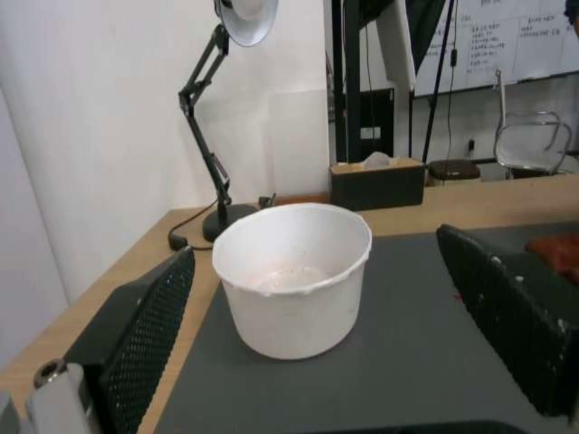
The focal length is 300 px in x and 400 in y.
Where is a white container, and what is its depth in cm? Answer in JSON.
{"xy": [288, 263], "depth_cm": 55.2}
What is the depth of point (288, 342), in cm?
36.9
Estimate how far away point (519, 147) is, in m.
1.937
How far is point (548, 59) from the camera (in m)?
2.172
